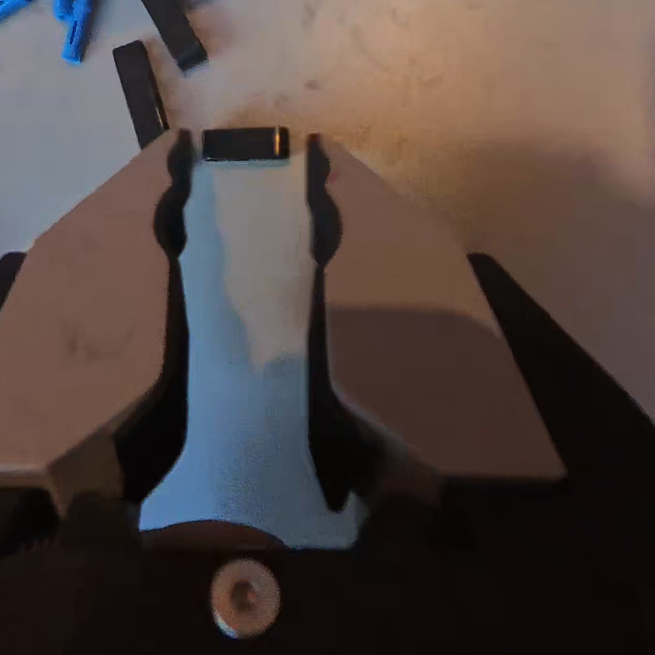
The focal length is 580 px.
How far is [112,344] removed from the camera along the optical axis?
0.254 feet

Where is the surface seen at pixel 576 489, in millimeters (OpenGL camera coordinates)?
(25, -15, -72)

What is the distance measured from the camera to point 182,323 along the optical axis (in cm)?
8.4

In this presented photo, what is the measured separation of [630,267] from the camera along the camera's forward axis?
0.152 m

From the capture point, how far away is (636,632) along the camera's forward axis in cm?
6.3

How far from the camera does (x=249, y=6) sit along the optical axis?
0.142 metres

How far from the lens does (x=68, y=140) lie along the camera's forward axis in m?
0.151

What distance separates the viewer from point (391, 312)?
0.285 feet

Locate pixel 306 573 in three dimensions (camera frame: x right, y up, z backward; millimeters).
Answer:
(-3, -20, -58)

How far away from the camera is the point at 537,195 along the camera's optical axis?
0.491ft

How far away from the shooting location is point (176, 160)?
11.2 centimetres
